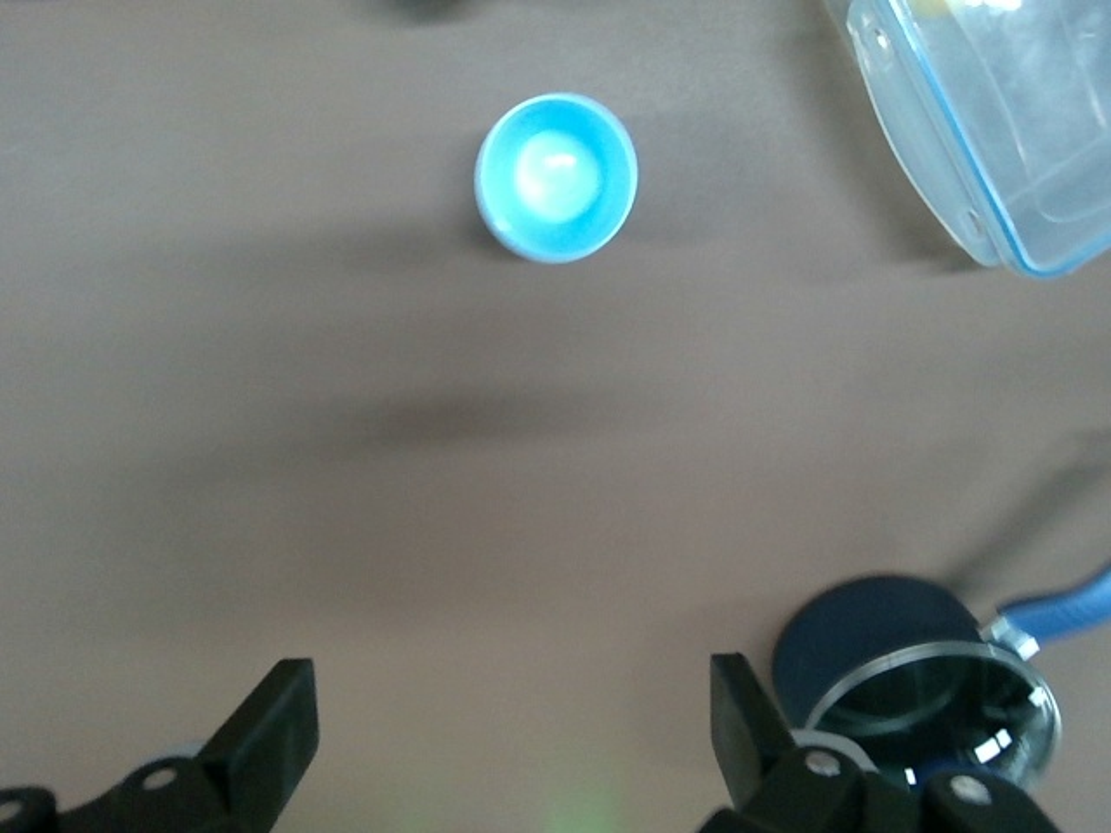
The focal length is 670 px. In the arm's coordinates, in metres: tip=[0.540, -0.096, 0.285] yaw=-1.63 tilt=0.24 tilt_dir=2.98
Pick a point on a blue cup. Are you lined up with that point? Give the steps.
Blue cup: pixel (558, 157)
Where the gripper would land: (548, 353)
Error right in the picture: about 0.008 m
Error up in the picture: about 0.120 m
Picture right, in the arm's axes = (cos(yaw), sin(yaw)) = (cos(-1.63), sin(-1.63)) = (-0.059, -0.998)
Picture up, in the arm's axes = (-sin(yaw), cos(yaw)) = (0.998, -0.059)
Move = error right * picture right + error up * picture up = 0.008 * (-0.059, -0.998) + 0.120 * (0.998, -0.059) = (0.119, -0.015) m
New position = tip + move = (0.540, -0.096) + (0.119, -0.015) = (0.659, -0.111) m
Length of the move = sqrt(0.119^2 + (-0.015)^2) = 0.120 m
Lined up (within 0.02 m)? 0.120 >= 0.02, so no
